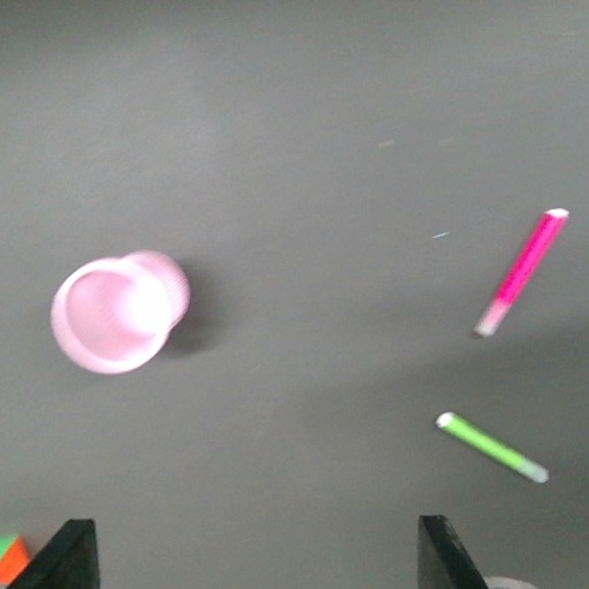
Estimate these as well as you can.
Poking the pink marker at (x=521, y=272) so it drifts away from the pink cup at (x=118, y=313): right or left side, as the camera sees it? Left.
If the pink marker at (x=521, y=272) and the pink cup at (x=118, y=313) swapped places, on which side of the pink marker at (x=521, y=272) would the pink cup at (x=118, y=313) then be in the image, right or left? Right.
